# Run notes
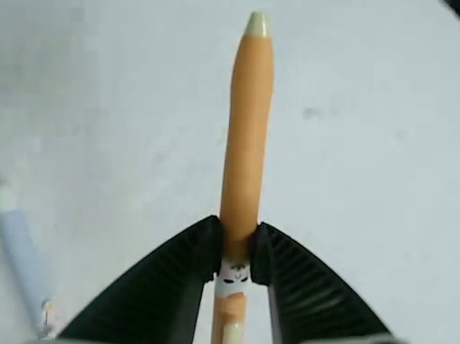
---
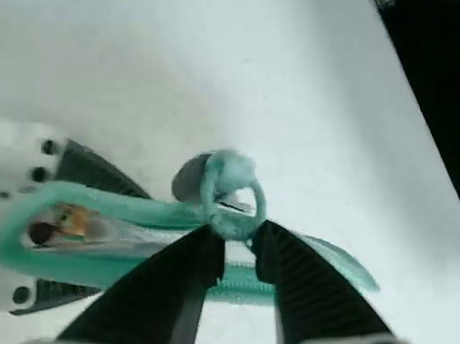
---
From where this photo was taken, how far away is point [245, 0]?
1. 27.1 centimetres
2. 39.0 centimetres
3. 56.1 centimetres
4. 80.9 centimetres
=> 2
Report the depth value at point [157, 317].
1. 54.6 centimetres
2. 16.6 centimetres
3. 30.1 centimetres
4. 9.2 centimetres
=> 4
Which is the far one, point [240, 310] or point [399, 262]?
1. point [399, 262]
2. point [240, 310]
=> 1
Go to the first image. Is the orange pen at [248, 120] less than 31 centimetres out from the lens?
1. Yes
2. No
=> 1
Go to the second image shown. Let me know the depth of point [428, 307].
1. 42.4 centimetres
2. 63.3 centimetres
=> 1
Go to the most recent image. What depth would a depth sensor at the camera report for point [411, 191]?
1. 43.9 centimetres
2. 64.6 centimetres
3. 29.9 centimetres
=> 1
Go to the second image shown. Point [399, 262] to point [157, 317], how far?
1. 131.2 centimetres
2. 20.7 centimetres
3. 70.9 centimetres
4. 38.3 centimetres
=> 4
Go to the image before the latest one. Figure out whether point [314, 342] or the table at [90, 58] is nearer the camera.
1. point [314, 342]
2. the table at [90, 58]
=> 1
